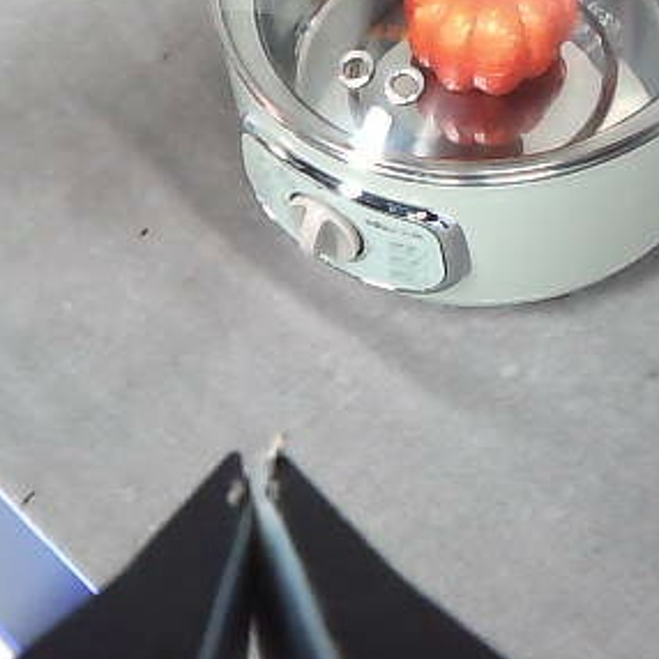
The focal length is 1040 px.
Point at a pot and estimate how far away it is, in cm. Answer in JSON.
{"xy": [434, 194], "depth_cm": 41.8}
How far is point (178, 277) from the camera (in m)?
0.567
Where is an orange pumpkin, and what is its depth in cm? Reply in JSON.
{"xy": [491, 21], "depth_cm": 47.4}
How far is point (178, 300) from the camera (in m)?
0.562
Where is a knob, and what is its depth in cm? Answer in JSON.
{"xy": [326, 236], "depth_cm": 46.3}
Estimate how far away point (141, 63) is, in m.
0.637
